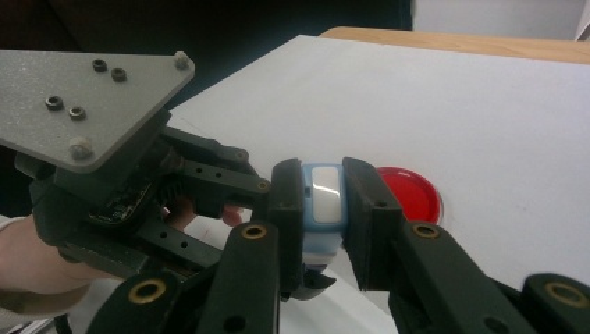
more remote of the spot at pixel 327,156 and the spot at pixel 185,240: The spot at pixel 327,156.
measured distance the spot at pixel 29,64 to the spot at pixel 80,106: 1 inch.
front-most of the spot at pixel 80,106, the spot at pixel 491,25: The spot at pixel 80,106.
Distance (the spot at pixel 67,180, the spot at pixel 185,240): 2 inches.
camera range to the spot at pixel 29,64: 4 inches.
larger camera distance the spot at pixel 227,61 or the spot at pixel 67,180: The spot at pixel 227,61.
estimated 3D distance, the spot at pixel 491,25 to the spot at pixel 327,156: 63 inches.
